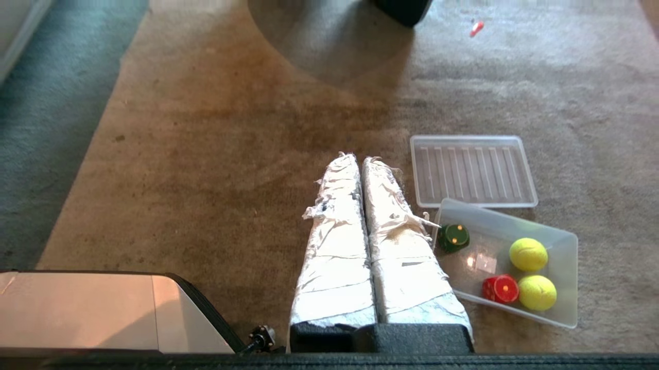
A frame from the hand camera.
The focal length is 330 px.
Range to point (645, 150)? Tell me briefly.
Looks like 79.8 centimeters.
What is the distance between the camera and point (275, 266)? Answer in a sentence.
I'd estimate 68.3 centimeters.
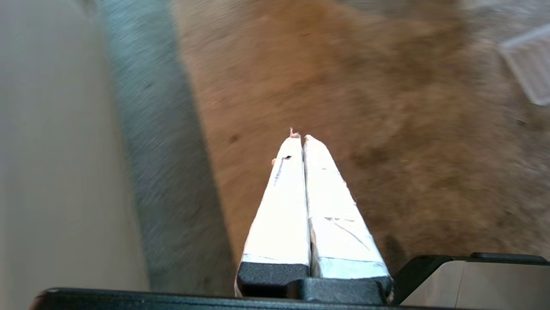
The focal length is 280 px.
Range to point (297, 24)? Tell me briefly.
Looks like 74.1 centimeters.
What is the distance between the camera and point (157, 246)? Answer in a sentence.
I'd estimate 61.9 centimeters.
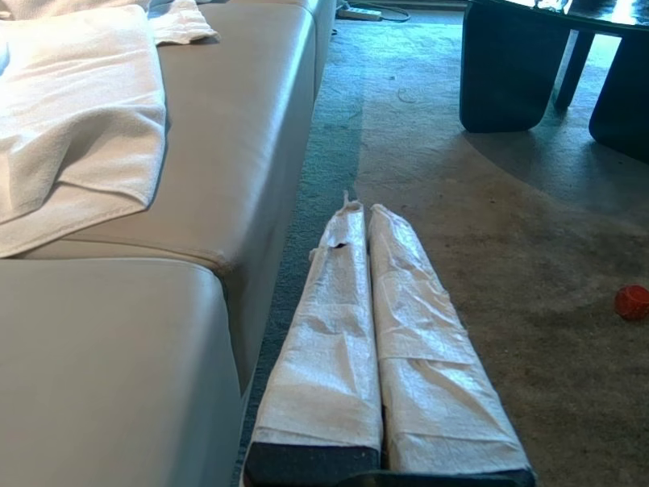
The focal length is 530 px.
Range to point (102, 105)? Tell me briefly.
Looks like 56.8 centimeters.
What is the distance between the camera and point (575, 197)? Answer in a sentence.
I'd estimate 127.8 centimeters.
